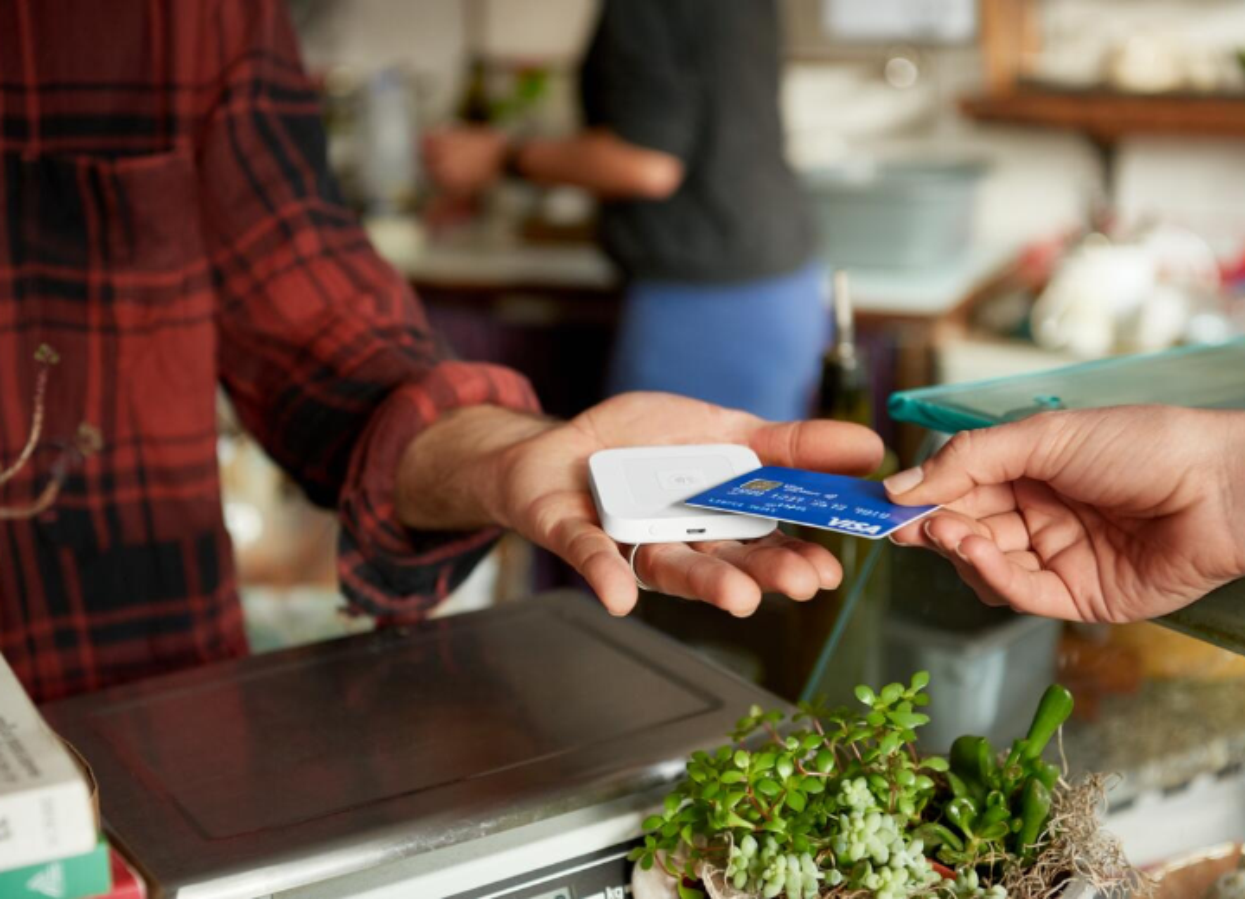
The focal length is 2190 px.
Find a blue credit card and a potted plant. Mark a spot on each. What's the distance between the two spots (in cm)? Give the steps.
Blue credit card: pixel (811, 502), depth ≈ 76.3 cm
Potted plant: pixel (881, 811), depth ≈ 71.4 cm
Difference in the image plane ≈ 10.1 cm
Depth difference = 76.3 − 71.4 = 4.9 cm
Total distance = √(difference in the image plane² + depth difference²) = √(10.1² + 4.9²) = 11.2 cm
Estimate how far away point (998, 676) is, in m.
0.864
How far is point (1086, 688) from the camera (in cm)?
83.5
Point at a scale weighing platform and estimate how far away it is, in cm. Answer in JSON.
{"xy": [407, 759], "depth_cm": 79.6}
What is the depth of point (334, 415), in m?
1.011
